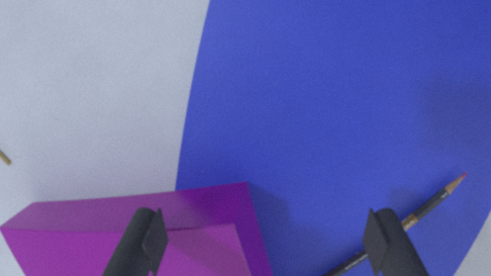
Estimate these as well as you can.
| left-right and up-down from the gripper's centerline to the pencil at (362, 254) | 0.064 m right, 0.057 m down |
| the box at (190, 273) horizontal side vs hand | Left |
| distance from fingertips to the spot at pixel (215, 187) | 0.057 m |
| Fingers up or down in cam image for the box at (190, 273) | Down |
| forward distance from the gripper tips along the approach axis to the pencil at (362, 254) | 0.032 m |
